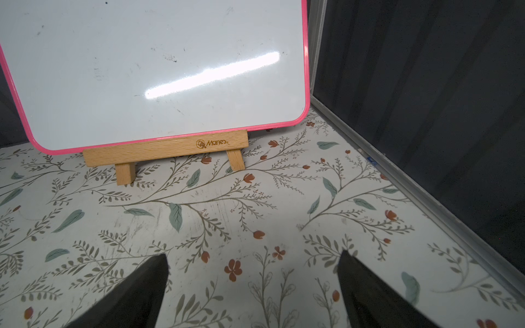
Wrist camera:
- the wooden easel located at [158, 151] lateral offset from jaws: left 4.7 inches
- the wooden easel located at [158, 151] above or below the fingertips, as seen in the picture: above
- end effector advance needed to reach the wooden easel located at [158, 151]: 5.5 inches
